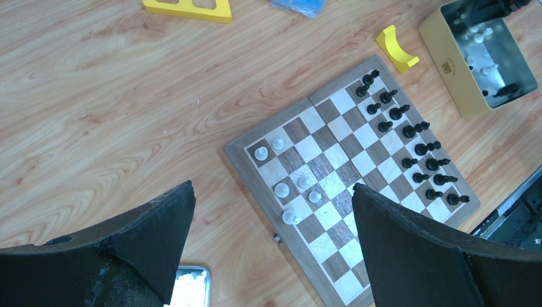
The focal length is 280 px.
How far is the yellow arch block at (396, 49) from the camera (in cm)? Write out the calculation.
Real size ≈ 7.4 cm
Opposite edges: (383, 31), (410, 67)
Apparent size = √((410 − 383)² + (67 − 31)²) = 45 px
Depth = focal length × real size / apparent size = 280 × 7.4 / 45 = 46.0 cm
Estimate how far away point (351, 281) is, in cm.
37.2
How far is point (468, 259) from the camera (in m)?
0.06
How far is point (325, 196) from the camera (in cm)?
38.5
